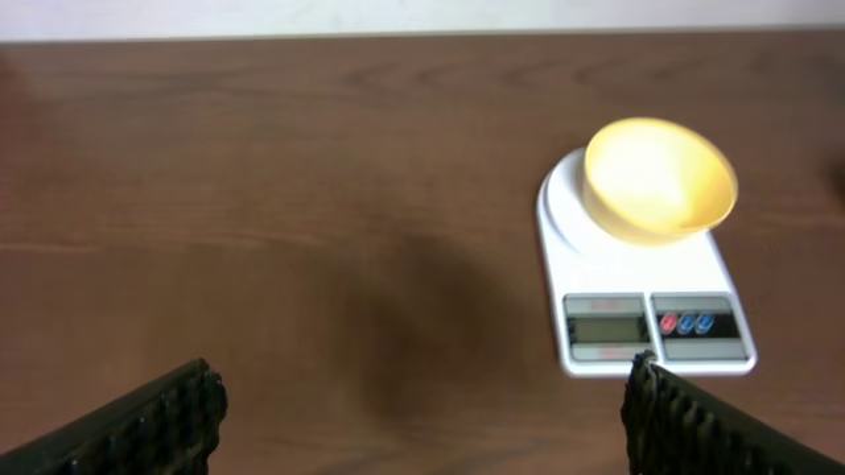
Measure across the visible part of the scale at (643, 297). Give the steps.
Real span ≈ 15.6 cm
Opposite edges: (548, 279), (719, 252)
Span in the image = √((719 - 548)² + (279 - 252)²) = 173 px
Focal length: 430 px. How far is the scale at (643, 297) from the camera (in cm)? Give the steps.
Depth = focal length · real span / span in the image = 430 · 15.6 / 173 = 38.8 cm
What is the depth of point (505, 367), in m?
0.346
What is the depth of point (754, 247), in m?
0.406
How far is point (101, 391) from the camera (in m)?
0.336
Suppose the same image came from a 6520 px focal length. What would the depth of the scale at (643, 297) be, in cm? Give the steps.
Depth = focal length · real span / span in the image = 6520 · 15.6 / 173 = 587.9 cm
